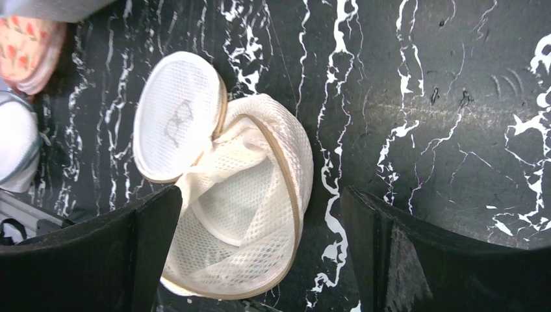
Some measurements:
Prompt: What is the forward (approach-axis) distance from the jaw tips to the tan zipper at 274,145?
A: 0.088 m
B: 0.060 m
C: 0.127 m
D: 0.042 m
Response: B

Prompt: how much to nudge the hand left or right for the tan zipper at 274,145
Response: Right 0.008 m.

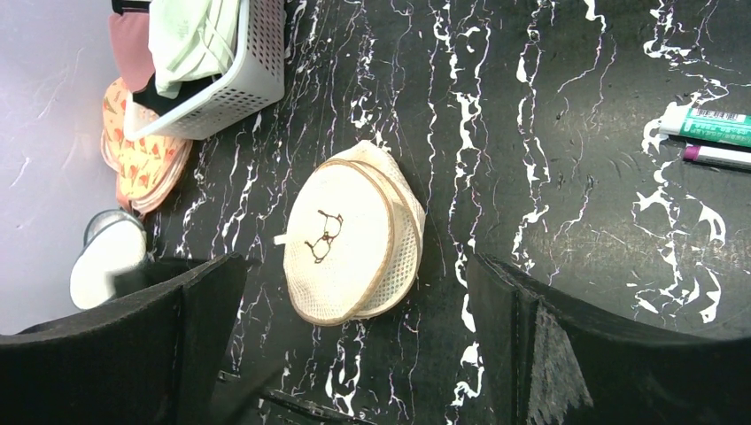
Prompt: What is the forward (approach-axis) distance from the jaw tips to the white basket at 249,88?
A: 0.215 m
B: 0.350 m
C: 0.132 m
Response: B

Prompt: how much to nudge the hand left or right for the white basket at 249,88
A: right 0.144 m
B: left 0.144 m
Response: B

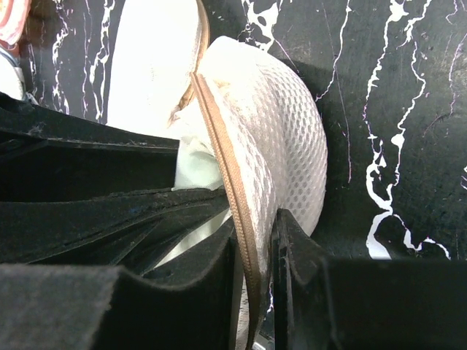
Prompt: What is the forward (approach-axis) distance from the jaw tips to the tan zipper at 217,127?
Response: 0.009 m.

Prompt: how much to nudge the hand left or right for the tan zipper at 217,127
Response: Left 0.014 m.

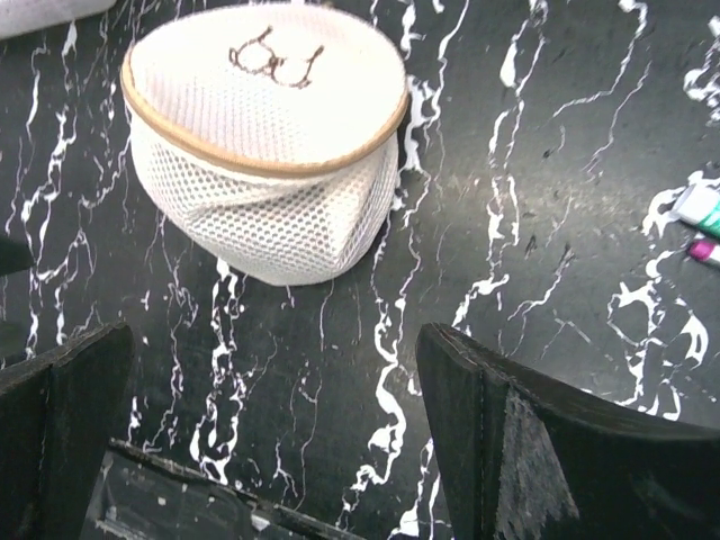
Prompt: What is the forward (approach-axis) distance from the jaw tips to the laundry bag at 264,83?
A: 0.179 m
B: 0.050 m
C: 0.338 m
D: 0.095 m
Response: A

Prompt: how much to nudge the hand left or right for the laundry bag at 264,83
Response: Left 0.009 m.

